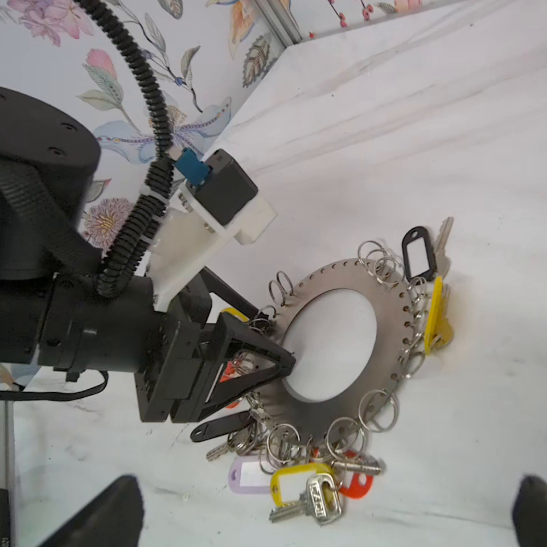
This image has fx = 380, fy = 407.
1. If a tool sits on the left side of the silver key at (443, 262) in the camera's view and pushes it sideways, will the silver key at (443, 262) move away from the gripper?
Yes
2. Suppose the lens faces north horizontally: is the yellow-tagged key at (439, 330) more to the west or east of the image centre?
East
